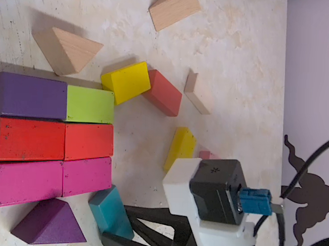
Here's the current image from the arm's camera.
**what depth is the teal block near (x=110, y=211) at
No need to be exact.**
about 29 centimetres

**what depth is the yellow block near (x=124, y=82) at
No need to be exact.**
about 31 centimetres

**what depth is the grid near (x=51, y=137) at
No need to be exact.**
about 23 centimetres

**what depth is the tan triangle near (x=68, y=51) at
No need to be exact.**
about 22 centimetres

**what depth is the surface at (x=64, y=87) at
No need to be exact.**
about 24 centimetres

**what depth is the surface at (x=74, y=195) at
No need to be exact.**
about 25 centimetres

